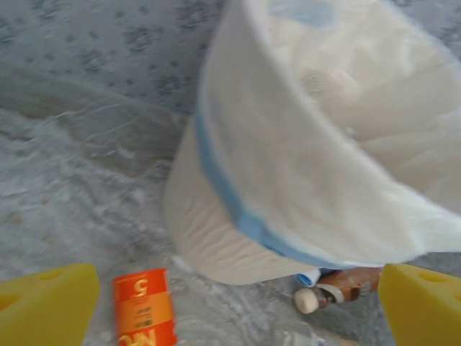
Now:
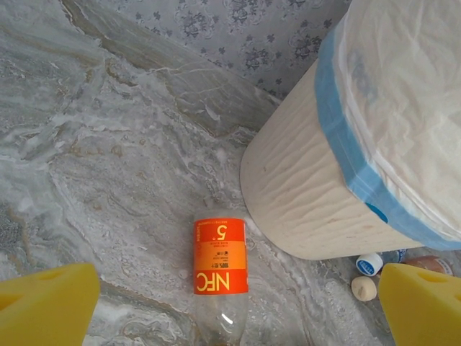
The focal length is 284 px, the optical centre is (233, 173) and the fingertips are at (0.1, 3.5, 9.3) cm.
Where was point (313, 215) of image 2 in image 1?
[225, 252]
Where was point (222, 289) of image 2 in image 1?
out of view
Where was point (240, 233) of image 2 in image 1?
[161, 283]
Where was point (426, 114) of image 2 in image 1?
[274, 163]
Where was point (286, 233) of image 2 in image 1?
[212, 268]
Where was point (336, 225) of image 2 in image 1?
[247, 261]
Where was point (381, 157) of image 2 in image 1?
[255, 202]
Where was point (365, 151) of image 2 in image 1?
[240, 196]
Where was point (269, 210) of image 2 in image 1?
[190, 247]
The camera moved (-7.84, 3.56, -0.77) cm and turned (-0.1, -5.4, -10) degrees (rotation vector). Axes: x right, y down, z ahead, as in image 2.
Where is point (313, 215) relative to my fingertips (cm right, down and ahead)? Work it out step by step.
Same point in image 1: (225, 252)
Lens distortion: small
Without the rotation = (225, 252) rotated by (0.1, 5.4, 10) degrees = (238, 251)
Parallax in x = 238 - 313 = -75 px
Pixels from centre = 238 - 233 = 5 px
Depth = (focal length · move right - pixels from centre · move ahead) / parallax = (284 · (-7.84) - 5 · (-0.77)) / (-75) = (-2226.56 - (-3.85)) / (-75) = -2222.71 / (-75) = 29.6 cm
Right of the camera = (x - centre x) · depth / focal length = (313 - 233) · 29.6 / 284 = 8.3 cm
Down from the camera = (y - centre y) · depth / focal length = (215 - 173) · 29.6 / 284 = 4.4 cm
Offset = (right, down, depth) - fingertips = (8.3, 4.4, 29.6) - (0.1, 3.5, 9.3) = (8.2, 0.9, 20.3) cm
Between the fingers? no
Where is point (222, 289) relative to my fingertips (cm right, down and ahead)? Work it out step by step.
Same point in image 1: out of view, so can't triangulate
Depth by eye ≈ 27.6 cm
Right of the camera = (x - centre x) · depth / focal length = (222 - 233) · 27.6 / 284 = -1.1 cm
Down from the camera = (y - centre y) · depth / focal length = (289 - 173) · 27.6 / 284 = 11.3 cm
Offset = (right, down, depth) - fingertips = (-1.1, 11.3, 27.6) - (0.1, 3.5, 9.3) = (-1.2, 7.8, 18.3) cm
Between the fingers? no
